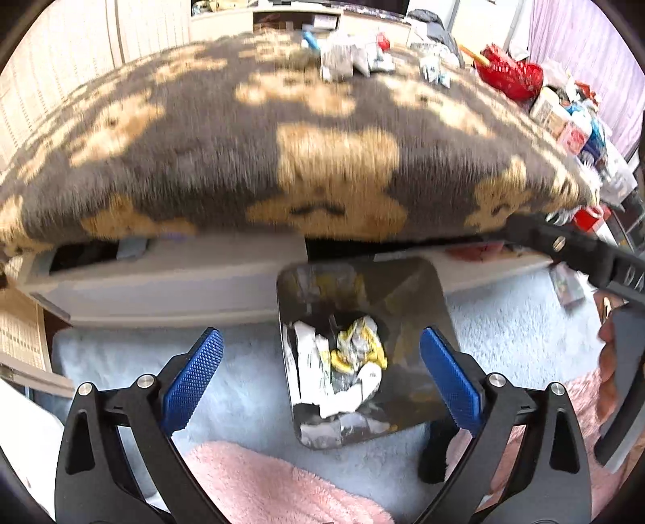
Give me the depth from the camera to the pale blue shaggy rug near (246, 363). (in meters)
About 0.421 meters.
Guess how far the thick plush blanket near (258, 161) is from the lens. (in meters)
About 0.130 meters.
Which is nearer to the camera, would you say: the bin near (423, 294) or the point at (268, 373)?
The bin near (423, 294).
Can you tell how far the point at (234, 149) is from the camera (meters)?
About 0.126 meters.
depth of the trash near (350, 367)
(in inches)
About 14.8 inches.
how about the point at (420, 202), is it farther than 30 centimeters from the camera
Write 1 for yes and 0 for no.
0
